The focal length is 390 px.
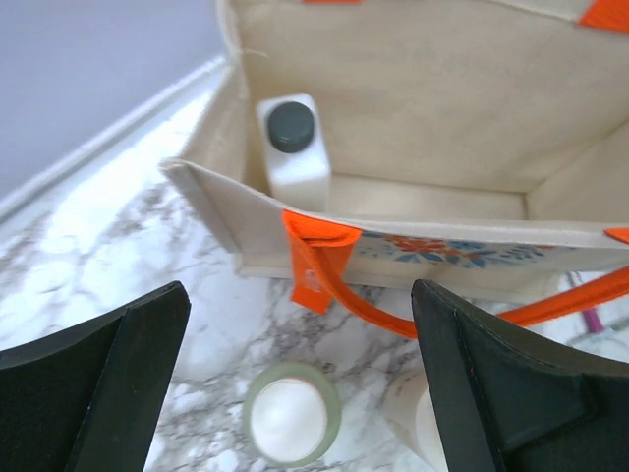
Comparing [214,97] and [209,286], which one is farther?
[209,286]

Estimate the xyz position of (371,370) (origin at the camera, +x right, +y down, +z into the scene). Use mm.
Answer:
(54, 131, 390)

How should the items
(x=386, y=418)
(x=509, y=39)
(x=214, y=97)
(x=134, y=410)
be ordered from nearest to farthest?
1. (x=134, y=410)
2. (x=214, y=97)
3. (x=509, y=39)
4. (x=386, y=418)

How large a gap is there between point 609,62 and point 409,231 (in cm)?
21.0

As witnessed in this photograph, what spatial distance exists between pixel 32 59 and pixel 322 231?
37.0 cm

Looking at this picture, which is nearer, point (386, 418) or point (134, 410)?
point (134, 410)

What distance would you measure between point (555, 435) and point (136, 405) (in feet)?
0.329

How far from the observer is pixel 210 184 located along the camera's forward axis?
19.7 centimetres

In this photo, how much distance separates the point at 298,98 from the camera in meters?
0.292

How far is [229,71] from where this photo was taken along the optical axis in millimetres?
195

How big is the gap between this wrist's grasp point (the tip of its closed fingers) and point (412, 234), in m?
0.068

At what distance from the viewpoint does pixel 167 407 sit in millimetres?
377

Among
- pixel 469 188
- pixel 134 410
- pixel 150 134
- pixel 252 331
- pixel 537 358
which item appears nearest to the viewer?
pixel 537 358

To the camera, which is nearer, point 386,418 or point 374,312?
point 374,312

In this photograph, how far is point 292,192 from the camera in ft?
0.950

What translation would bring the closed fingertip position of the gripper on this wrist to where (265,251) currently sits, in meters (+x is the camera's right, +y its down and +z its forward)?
(-0.045, -0.009, 0.235)

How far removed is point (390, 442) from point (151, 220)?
0.346 meters

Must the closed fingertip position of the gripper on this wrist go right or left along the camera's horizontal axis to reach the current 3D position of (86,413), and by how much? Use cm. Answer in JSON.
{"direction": "left", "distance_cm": 4.3}

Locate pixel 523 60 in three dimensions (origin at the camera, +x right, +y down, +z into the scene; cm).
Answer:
(14.9, -13.1, 27.6)

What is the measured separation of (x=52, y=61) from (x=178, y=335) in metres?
0.384

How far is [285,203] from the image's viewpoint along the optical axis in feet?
0.985

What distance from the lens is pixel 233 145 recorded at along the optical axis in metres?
0.231

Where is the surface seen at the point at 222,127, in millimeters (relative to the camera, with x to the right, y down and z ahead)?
(-52, -62, 210)

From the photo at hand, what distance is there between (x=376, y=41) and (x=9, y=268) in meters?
0.444

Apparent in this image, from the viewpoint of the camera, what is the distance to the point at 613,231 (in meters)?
0.199

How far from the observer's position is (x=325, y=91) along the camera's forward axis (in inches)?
12.63

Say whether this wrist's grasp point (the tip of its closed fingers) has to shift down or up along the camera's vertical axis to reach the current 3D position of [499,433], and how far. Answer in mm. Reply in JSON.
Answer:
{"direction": "down", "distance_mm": 23}
